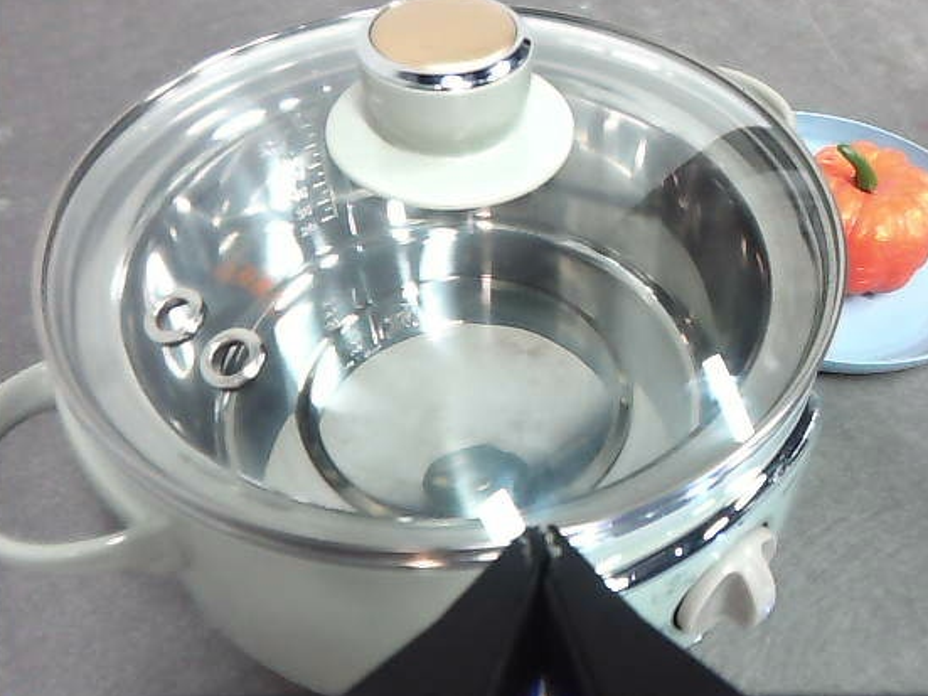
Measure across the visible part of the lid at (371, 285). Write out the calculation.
Physical span ≈ 23.5 cm
Edges: (43, 335), (833, 217)
Apparent span = √((833 - 43)² + (335 - 217)²) = 799 px
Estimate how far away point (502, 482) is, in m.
0.311
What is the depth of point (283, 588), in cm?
19.2
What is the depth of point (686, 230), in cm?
29.6
